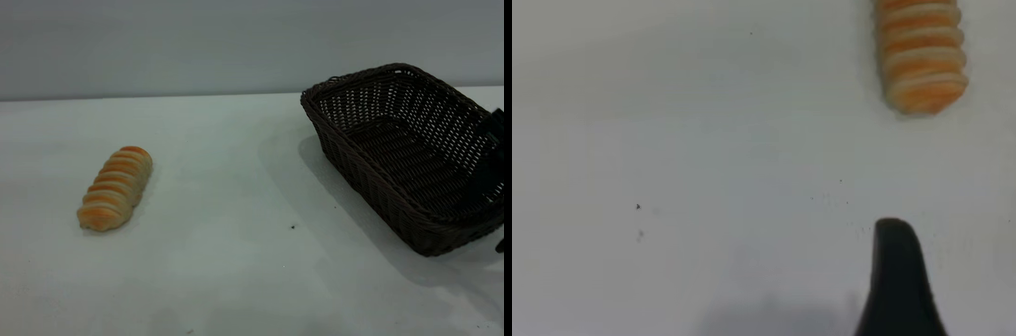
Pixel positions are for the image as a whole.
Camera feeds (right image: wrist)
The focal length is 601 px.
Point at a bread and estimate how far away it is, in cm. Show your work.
Pixel: (919, 24)
Edges: (874, 29), (960, 20)
Apparent size = √((960 − 874)² + (29 − 20)²) = 86 px
Actual size ≈ 6.6 cm
Distance = focal length × actual size ÷ apparent size = 601 × 6.6 ÷ 86 = 46.1 cm
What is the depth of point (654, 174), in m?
0.46
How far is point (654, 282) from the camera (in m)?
0.43
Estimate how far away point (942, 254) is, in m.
0.44
